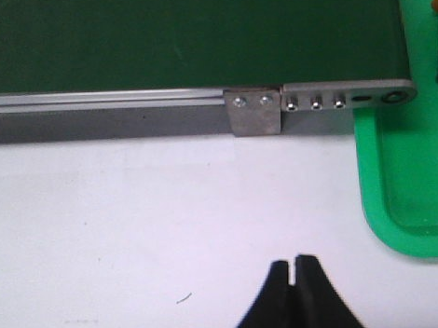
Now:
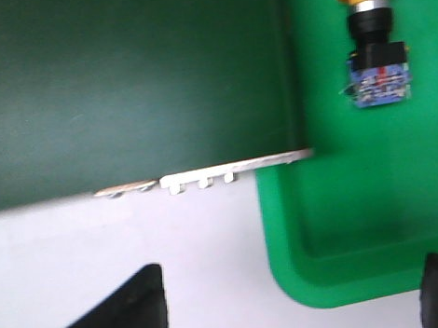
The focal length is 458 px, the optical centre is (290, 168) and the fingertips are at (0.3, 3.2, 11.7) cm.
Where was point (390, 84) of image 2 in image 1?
out of view
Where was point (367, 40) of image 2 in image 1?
out of view
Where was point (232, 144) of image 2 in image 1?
[347, 66]
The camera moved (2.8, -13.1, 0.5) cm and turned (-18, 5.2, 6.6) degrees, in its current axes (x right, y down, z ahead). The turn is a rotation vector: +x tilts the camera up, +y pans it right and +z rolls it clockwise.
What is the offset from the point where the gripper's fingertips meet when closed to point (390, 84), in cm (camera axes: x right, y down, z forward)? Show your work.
Same point in image 1: out of view, so can't triangulate
Depth: about 28.8 cm
Right of the camera = (x - centre x) * depth / focal length = (390 - 290) * 28.8 / 458 = 6.3 cm
Down from the camera = (y - centre y) * depth / focal length = (84 - 168) * 28.8 / 458 = -5.3 cm
Offset = (right, down, depth) - fingertips = (6.3, -5.3, 28.8) - (0.3, 3.2, 11.7) = (6.0, -8.5, 17.1) cm
Between the fingers? no
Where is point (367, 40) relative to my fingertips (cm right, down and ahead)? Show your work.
Same point in image 1: out of view, so can't triangulate
Depth: about 28.8 cm
Right of the camera = (x - centre x) * depth / focal length = (367 - 290) * 28.8 / 458 = 4.8 cm
Down from the camera = (y - centre y) * depth / focal length = (40 - 168) * 28.8 / 458 = -8.0 cm
Offset = (right, down, depth) - fingertips = (4.8, -8.0, 28.8) - (0.3, 3.2, 11.7) = (4.5, -11.2, 17.1) cm
Between the fingers? no
